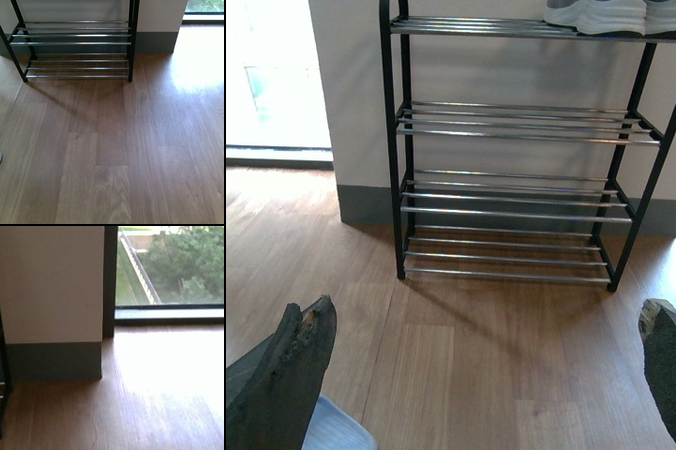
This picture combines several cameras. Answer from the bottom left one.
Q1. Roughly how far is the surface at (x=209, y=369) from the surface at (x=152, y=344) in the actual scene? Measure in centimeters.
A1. 20.5 centimeters

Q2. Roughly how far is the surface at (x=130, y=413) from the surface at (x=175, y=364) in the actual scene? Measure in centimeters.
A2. 28.0 centimeters

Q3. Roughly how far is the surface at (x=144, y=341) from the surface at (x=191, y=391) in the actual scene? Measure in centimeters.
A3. 29.6 centimeters

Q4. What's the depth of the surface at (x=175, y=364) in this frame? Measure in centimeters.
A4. 114.3 centimeters

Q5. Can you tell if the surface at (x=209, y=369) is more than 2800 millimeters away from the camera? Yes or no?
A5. no

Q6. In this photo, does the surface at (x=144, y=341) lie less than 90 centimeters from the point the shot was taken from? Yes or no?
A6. no

